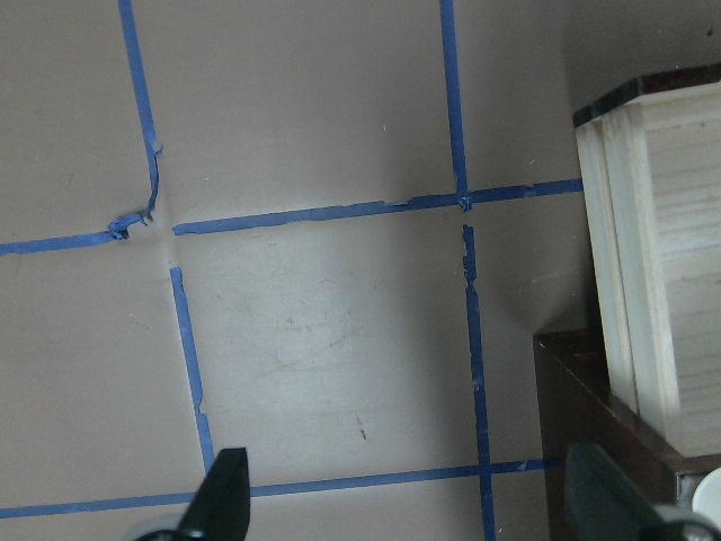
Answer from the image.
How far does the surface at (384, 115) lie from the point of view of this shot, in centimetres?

40.5 cm.

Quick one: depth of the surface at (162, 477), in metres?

0.465 m.

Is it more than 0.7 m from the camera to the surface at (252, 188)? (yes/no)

No.

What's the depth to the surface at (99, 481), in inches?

18.4 in.

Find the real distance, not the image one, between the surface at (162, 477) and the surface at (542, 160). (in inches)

16.7 in.

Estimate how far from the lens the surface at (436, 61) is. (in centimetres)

39.8 cm.

